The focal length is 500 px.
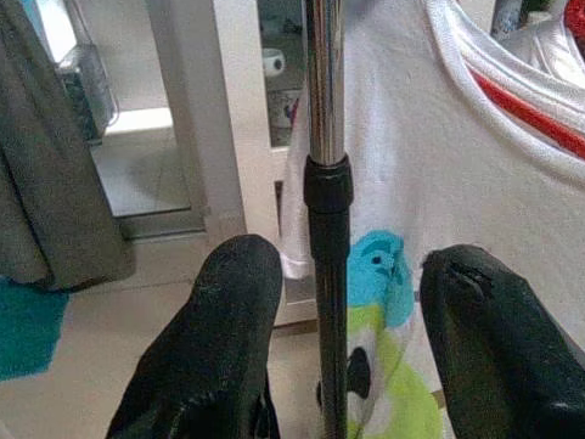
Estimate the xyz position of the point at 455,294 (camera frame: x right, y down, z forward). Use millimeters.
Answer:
(28, 13, 84)

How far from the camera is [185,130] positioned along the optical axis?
1120 mm

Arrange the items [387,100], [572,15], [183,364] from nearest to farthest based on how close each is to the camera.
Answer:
[183,364]
[572,15]
[387,100]

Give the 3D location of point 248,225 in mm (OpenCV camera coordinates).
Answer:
(-75, 11, 864)

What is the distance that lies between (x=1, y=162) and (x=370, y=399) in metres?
0.82

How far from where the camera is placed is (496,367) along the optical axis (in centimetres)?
6.7

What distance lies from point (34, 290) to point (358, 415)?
88.2 cm

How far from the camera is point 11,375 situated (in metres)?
0.96

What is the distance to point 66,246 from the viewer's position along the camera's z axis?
3.499ft

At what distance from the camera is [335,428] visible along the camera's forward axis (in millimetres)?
468

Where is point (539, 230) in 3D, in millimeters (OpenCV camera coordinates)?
(156, 7, 306)

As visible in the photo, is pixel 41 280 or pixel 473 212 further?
pixel 41 280

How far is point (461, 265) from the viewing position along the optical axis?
87 millimetres

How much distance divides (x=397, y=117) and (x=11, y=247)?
37.55 inches

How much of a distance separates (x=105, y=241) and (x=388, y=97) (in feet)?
3.02

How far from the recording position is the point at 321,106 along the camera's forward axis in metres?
0.27

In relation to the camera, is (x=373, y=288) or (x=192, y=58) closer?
(x=373, y=288)

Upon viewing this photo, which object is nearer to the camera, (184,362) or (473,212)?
(184,362)

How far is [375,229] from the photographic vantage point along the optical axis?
1.302 feet

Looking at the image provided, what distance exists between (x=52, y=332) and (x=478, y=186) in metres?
0.97

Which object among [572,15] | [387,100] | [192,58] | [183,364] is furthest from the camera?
[192,58]

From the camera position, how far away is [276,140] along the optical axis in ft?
2.71

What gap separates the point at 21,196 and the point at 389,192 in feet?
2.84
